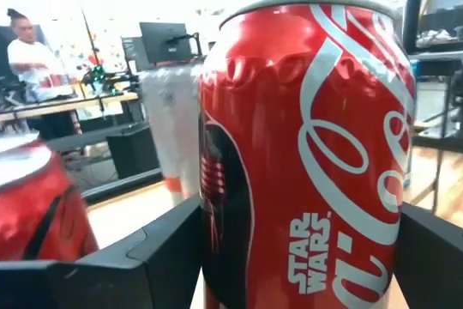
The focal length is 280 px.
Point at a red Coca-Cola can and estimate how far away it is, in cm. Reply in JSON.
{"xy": [306, 90], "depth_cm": 6.7}
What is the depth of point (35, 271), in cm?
3.4
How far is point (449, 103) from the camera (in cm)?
49.6
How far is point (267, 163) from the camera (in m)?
0.073
